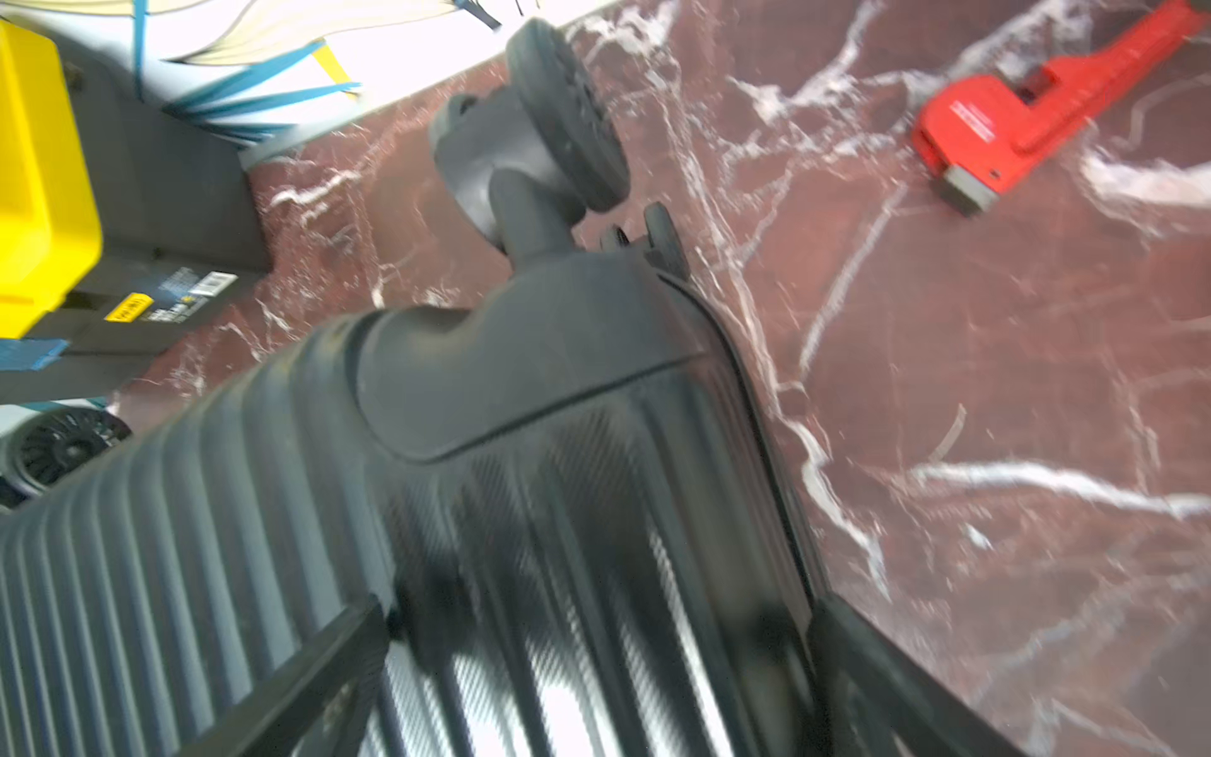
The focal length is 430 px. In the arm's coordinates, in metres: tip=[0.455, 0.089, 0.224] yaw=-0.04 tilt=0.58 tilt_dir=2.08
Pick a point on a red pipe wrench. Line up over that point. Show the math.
Red pipe wrench: pixel (986, 132)
Going straight down, the gripper lands at: (598, 616)
Gap right in the picture ≈ 0.150 m
Gap up in the picture ≈ 0.172 m
Picture right, in the arm's axes = (cos(yaw), sin(yaw)) = (cos(-0.04), sin(-0.04)) = (0.999, -0.040)
Picture up, in the arm's axes = (-sin(yaw), cos(yaw)) = (0.040, 0.999)
Move = gap right × picture right + gap up × picture up = 0.150 × (0.999, -0.040) + 0.172 × (0.040, 0.999) = (0.157, 0.166) m
Target = tip + move = (0.455, 0.089) + (0.157, 0.166) = (0.612, 0.255) m
Length of the move = √(0.157² + 0.166²) = 0.228 m
Lined up to begin with (within 0.02 m)? 0.228 ≥ 0.02, so no
